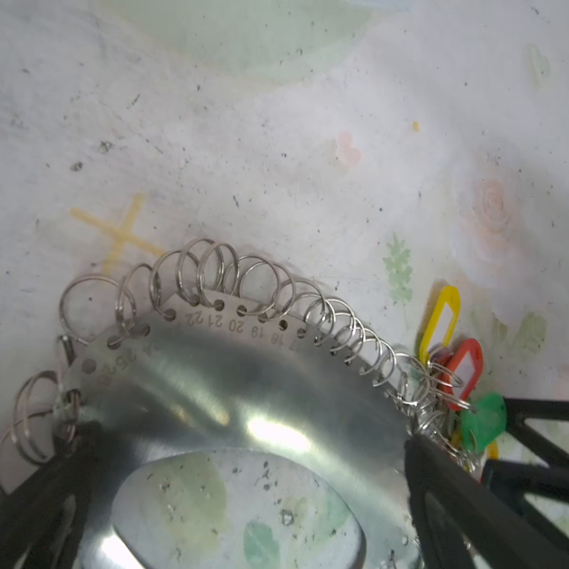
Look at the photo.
Does hugging the left side of the frame give less or more clearance from the green-tagged key @ (481, 421) than hugging the right side?
Answer: more
Pushing the green-tagged key @ (481, 421) rightward: does that bring it nearer the image centre?
Answer: no
